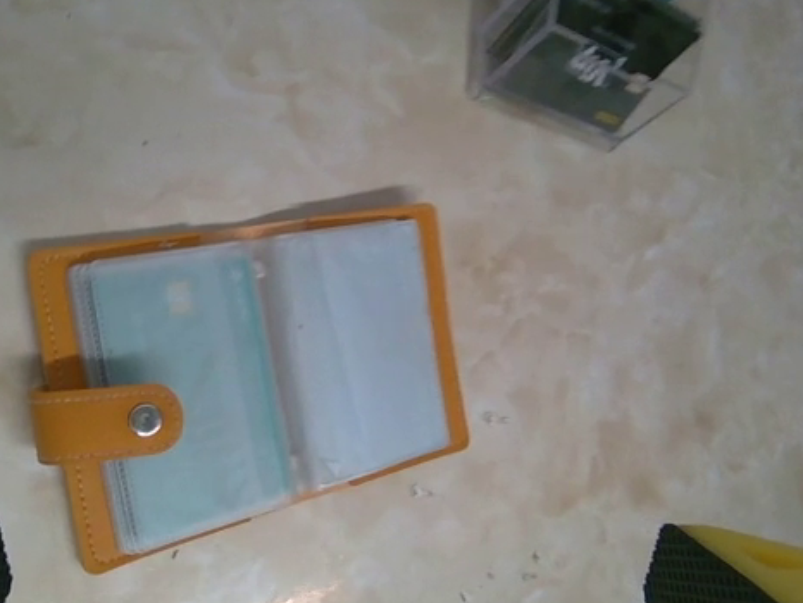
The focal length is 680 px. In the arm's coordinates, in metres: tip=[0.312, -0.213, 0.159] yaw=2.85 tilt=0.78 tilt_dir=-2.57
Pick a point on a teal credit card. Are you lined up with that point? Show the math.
Teal credit card: at (188, 388)
Going straight down, the gripper lands at: (96, 461)
Error right in the picture ~ 0.032 m
Error up in the picture ~ 0.021 m
Picture right, in the arm's axes = (cos(yaw), sin(yaw)) = (cos(2.85), sin(2.85)) = (-0.958, 0.287)
Picture up, in the arm's axes = (-sin(yaw), cos(yaw)) = (-0.287, -0.958)
Move = error right * picture right + error up * picture up = 0.032 * (-0.958, 0.287) + 0.021 * (-0.287, -0.958) = (-0.037, -0.011) m
New position = tip + move = (0.312, -0.213) + (-0.037, -0.011) = (0.275, -0.224) m
Distance to move = sqrt((-0.037)**2 + (-0.011)**2) = 0.039 m
Lined up (within 0.02 m)? 0.039 >= 0.02, so no
